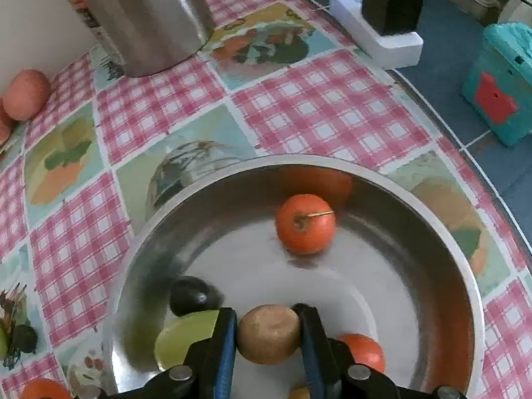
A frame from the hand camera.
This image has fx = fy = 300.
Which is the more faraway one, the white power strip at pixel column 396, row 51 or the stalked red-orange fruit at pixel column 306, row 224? The white power strip is the farther one.
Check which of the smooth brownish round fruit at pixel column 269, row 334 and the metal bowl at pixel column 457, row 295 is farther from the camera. That would be the metal bowl.
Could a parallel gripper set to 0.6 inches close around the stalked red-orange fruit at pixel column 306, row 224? No
